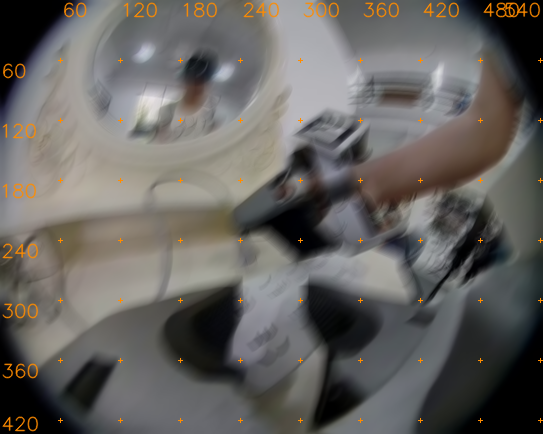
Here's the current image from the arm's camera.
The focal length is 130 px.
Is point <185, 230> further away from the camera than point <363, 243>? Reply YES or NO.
YES
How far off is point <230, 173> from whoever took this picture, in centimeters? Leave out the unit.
30.7
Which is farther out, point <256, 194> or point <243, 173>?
point <243, 173>
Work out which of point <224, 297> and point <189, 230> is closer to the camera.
point <224, 297>
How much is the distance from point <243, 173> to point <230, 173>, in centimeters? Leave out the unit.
3.8
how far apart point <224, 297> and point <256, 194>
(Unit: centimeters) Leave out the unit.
10.4
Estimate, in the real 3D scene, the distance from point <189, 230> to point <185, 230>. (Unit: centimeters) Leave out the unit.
1.2
